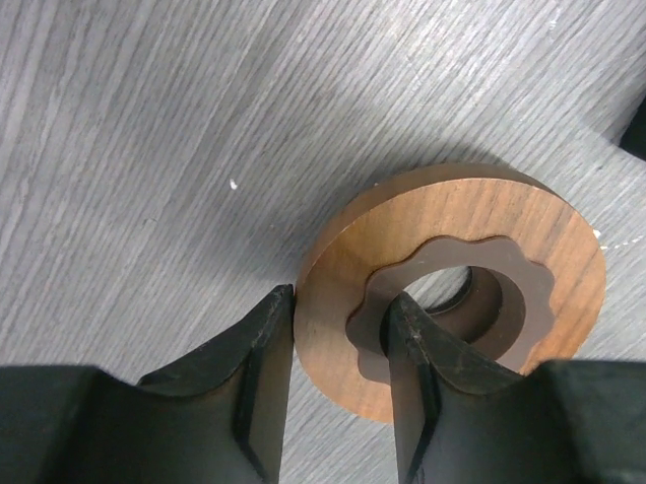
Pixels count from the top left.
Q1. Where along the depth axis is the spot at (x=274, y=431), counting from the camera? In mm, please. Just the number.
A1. 119

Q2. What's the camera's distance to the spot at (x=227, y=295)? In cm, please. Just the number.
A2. 16.2

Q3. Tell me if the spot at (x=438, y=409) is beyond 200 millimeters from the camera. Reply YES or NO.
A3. NO

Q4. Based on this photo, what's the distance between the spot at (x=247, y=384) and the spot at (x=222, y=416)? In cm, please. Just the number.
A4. 1.6

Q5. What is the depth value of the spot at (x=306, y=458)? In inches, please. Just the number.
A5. 8.3

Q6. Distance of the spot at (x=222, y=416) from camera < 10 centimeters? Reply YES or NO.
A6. YES

